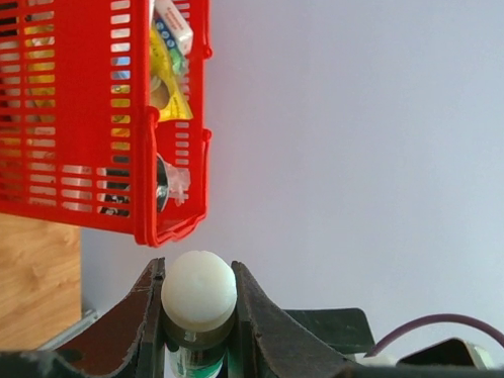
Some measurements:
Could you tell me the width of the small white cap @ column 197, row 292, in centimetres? 2
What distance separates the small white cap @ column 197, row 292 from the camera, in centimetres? 10
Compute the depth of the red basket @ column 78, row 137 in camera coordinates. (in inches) 21
